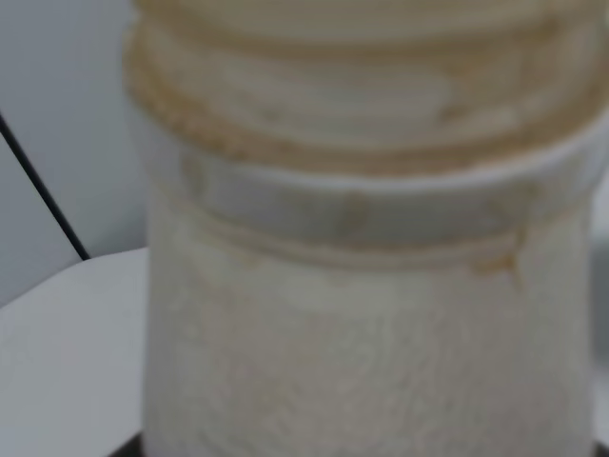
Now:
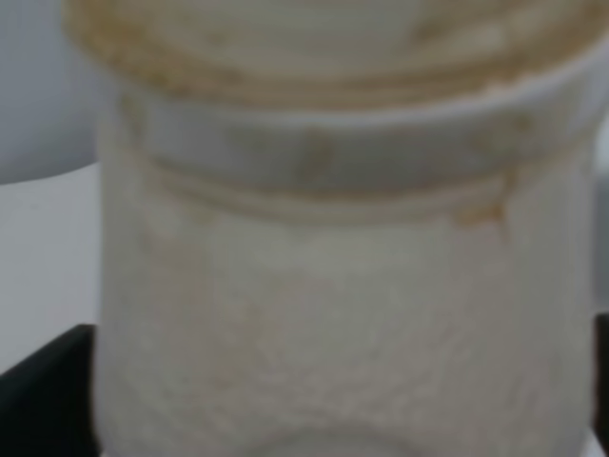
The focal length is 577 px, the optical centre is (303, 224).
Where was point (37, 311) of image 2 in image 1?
[124, 386]
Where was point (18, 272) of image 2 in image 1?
[107, 351]
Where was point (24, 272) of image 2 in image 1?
[111, 351]
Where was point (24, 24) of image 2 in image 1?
[94, 122]
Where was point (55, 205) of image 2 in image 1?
[130, 287]
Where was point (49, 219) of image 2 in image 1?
[127, 301]
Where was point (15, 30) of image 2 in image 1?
[87, 128]
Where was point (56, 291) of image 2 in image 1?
[137, 368]
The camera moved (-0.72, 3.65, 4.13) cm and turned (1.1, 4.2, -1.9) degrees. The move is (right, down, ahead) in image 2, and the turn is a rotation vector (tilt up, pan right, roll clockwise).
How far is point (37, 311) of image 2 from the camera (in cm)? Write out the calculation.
Same point in image 1: (124, 386)
Lens distortion: small
Corrected for the turn = (124, 386) rotated by (-1.1, -4.2, 1.9) degrees = (70, 396)
Disparity in y = 396 - 311 = 85 px
Pixels from centre = 396 - 224 = 172 px
Depth = (focal length * move down - pixels from centre * move ahead) / disparity = (577 * 3.65 - 172 * 4.13) / 85 = (2106.05 - 710.36) / 85 = 1395.69 / 85 = 16.4 cm
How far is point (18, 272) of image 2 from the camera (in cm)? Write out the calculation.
Same point in image 1: (107, 351)
Lens distortion: small
Corrected for the turn = (107, 351) rotated by (-1.1, -4.2, 1.9) degrees = (53, 359)
Disparity in y = 359 - 272 = 87 px
Pixels from centre = 359 - 224 = 135 px
Depth = (focal length * move down - pixels from centre * move ahead) / disparity = (577 * 3.65 - 135 * 4.13) / 87 = (2106.05 - 557.55) / 87 = 1548.5 / 87 = 17.8 cm
